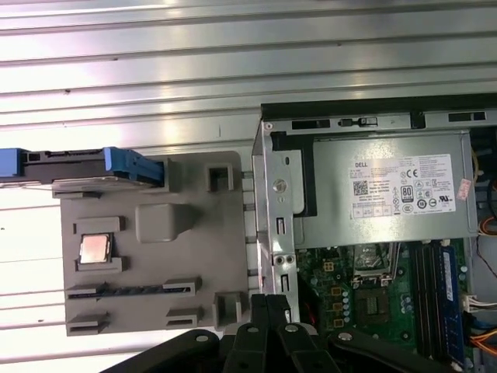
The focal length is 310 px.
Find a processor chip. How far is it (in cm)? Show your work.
Position in the image: (95, 245)
Edge pixels: (80, 249), (109, 249)
Size in pixels = 109 - 80 = 29 px
Physical size ≈ 3.4 cm
Distance from the camera = focal length · physical size / size in pixels = 310 · 3.4 / 29 = 36.3 cm
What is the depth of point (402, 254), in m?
0.36
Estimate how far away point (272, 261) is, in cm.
20.5
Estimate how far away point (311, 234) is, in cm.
22.0
